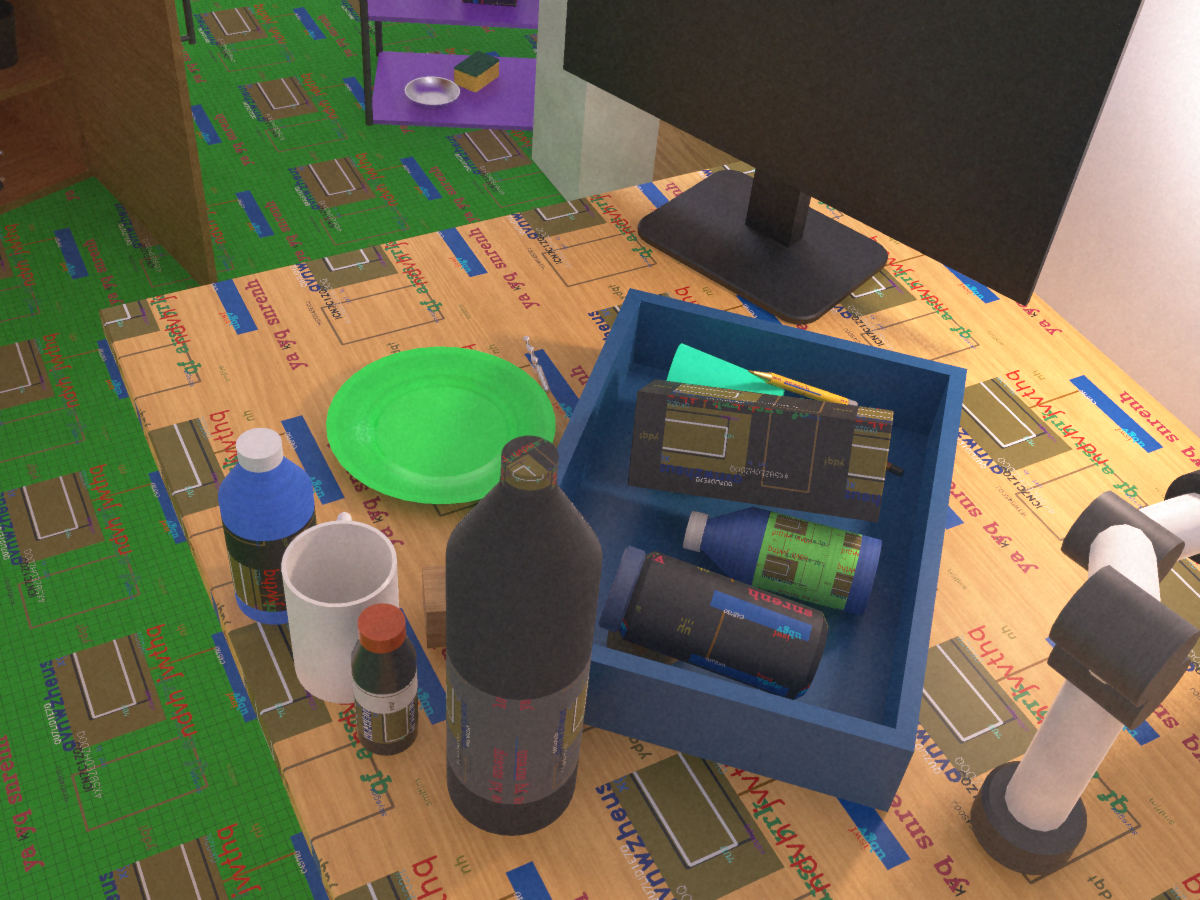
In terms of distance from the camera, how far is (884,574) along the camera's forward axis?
106.9 cm

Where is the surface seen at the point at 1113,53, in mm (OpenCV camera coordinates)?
(394, -304, 1030)

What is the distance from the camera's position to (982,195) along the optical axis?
116.9cm

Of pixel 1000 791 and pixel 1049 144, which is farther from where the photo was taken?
pixel 1049 144

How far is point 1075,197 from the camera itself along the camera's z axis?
1272 mm

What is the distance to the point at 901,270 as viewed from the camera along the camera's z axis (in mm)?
1367

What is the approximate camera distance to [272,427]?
1.137 meters

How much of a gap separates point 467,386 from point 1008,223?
49.3 cm

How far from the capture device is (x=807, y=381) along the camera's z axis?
1.186m

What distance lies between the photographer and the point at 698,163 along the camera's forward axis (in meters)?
2.343

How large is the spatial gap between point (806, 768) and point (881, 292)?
58.4 cm

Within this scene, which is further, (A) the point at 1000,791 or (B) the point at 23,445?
(B) the point at 23,445

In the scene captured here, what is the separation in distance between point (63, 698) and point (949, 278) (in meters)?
1.166

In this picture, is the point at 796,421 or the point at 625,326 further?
the point at 625,326

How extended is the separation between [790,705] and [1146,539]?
0.255m

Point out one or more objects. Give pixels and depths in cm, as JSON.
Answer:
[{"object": "plate", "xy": [434, 422], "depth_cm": 115.1}, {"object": "bottle", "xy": [518, 645], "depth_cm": 74.0}]

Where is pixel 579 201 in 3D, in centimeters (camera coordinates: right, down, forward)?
(-2.2, -26.1, 141.0)

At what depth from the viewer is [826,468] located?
0.997m
